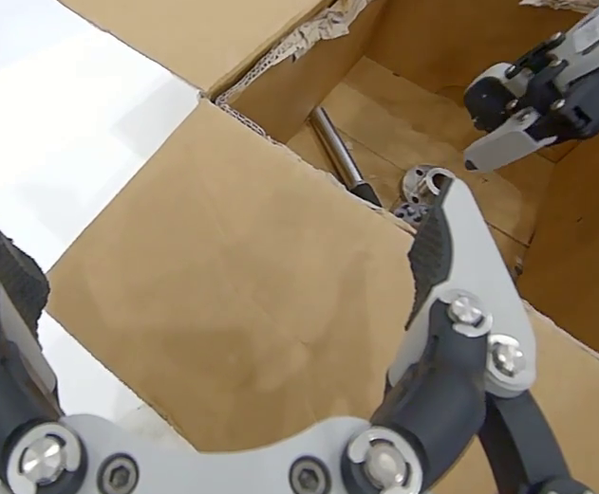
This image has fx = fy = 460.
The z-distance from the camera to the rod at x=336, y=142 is 411 millimeters.
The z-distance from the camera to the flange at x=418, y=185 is 409 millimeters.
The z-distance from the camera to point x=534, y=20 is 393 millimeters.
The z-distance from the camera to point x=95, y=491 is 67 millimeters.
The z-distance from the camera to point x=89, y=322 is 181 millimeters.
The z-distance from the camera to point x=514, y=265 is 417 millimeters.
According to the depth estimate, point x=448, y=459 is 78 millimeters from the camera.
